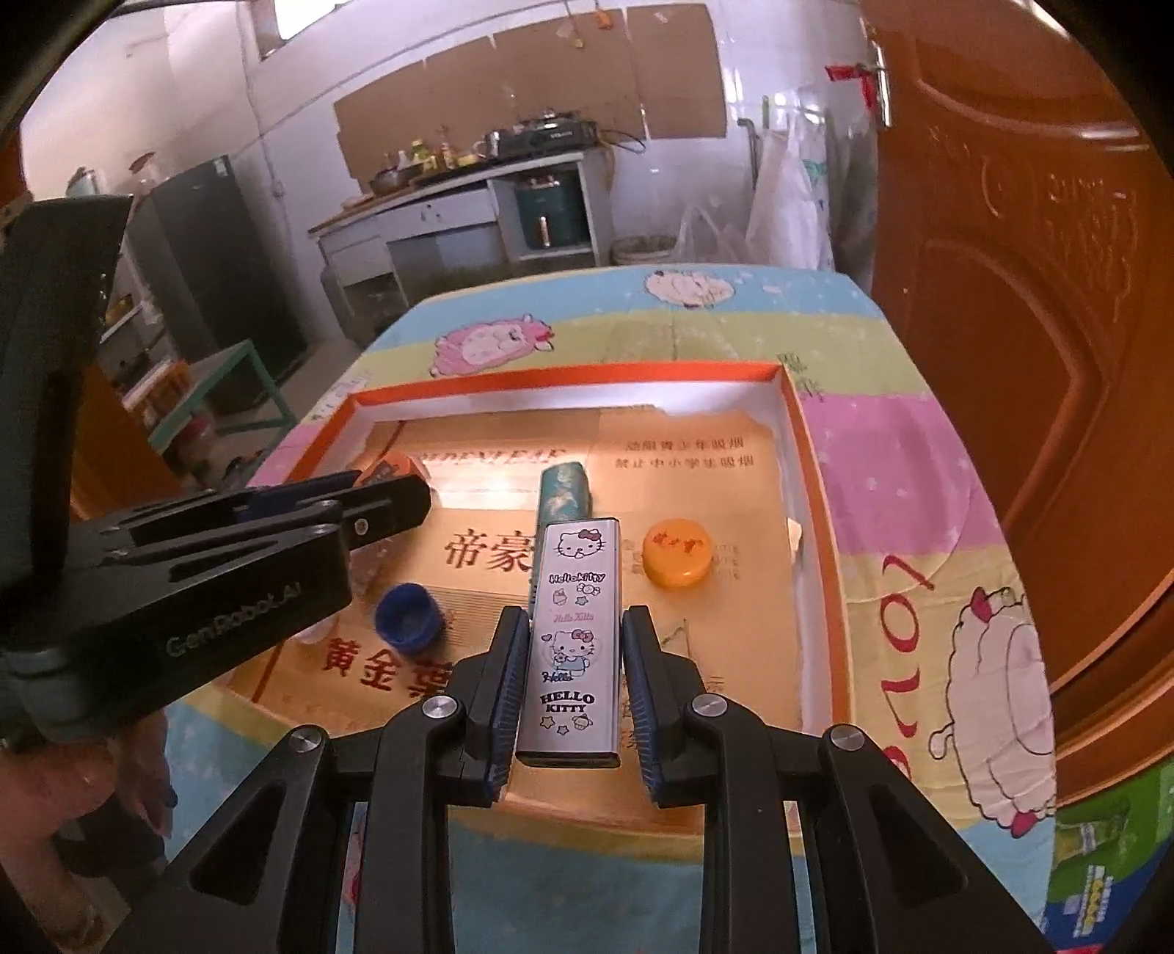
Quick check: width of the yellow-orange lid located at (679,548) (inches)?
1.1 in

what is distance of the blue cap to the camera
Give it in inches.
7.5 in

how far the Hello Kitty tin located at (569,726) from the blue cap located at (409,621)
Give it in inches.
4.7 in

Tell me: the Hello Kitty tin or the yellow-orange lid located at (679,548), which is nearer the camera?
the Hello Kitty tin

